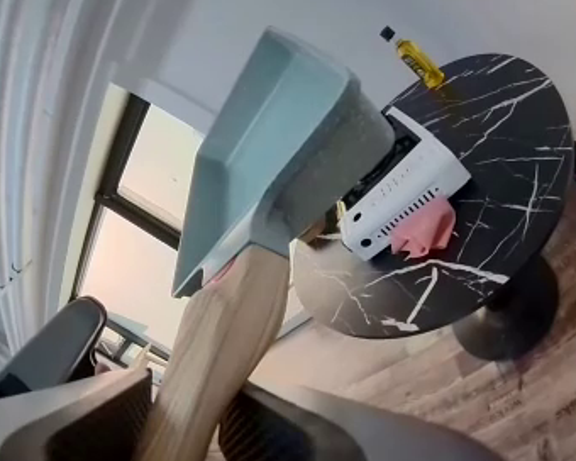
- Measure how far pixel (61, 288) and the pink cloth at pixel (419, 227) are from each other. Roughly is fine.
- About 2.8 meters.
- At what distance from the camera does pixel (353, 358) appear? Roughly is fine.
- About 1.3 meters.
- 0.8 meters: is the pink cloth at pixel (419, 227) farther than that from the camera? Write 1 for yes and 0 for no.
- 0
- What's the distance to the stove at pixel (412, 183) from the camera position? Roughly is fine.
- About 0.5 meters.
